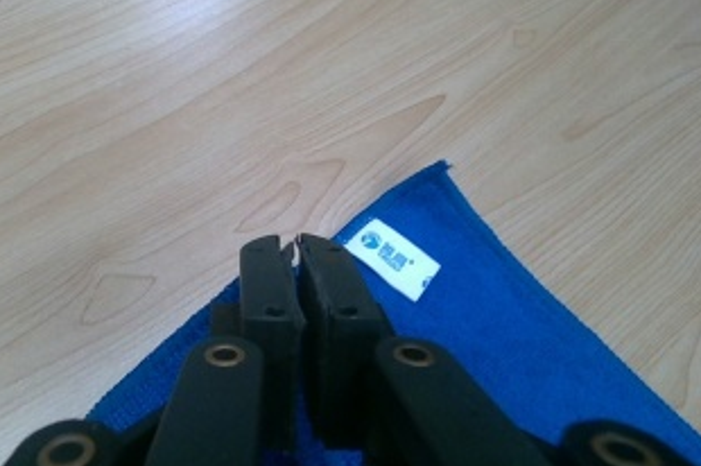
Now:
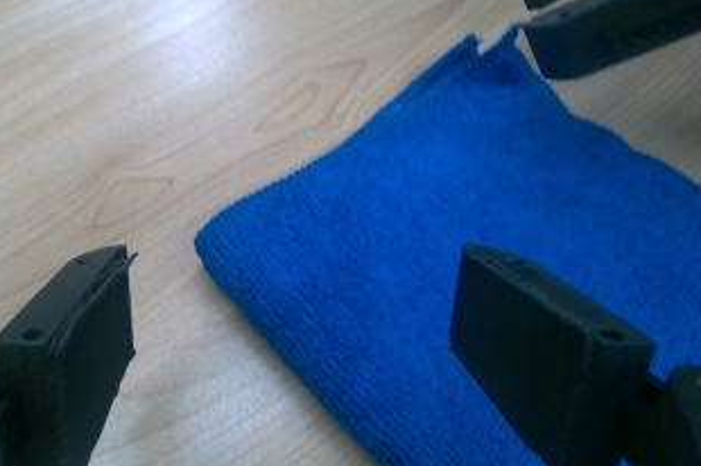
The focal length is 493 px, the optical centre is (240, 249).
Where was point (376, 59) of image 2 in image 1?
[356, 160]
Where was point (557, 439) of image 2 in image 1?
on the gripper
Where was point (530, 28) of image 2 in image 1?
moved
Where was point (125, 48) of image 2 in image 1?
[120, 128]
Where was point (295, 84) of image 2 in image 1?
[278, 182]
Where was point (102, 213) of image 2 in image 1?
[89, 309]
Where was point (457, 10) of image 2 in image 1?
[437, 110]
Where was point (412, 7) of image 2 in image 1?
[396, 104]
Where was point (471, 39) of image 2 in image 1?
[442, 164]
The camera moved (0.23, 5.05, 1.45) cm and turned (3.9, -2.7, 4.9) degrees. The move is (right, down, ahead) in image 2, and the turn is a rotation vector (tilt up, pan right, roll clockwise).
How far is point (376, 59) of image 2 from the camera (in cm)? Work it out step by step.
In image 1: (356, 160)
Lens distortion: small
With the camera's turn undone = (356, 160) rotated by (-3.9, 2.7, -4.9) degrees = (373, 183)
Shift in y = 183 - 59 = 124 px
Pixels from centre = 183 - 249 = -66 px
Depth = (focal length · move down - pixels from centre · move ahead) / shift = (493 · 5.05 - (-66) · 1.45) / 124 = (2489.65 - (-95.7)) / 124 = 2585.35 / 124 = 20.8 cm
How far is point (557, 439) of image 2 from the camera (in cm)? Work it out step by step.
In image 1: it moves with the camera, so can't triangulate
Depth ≈ 7.1 cm
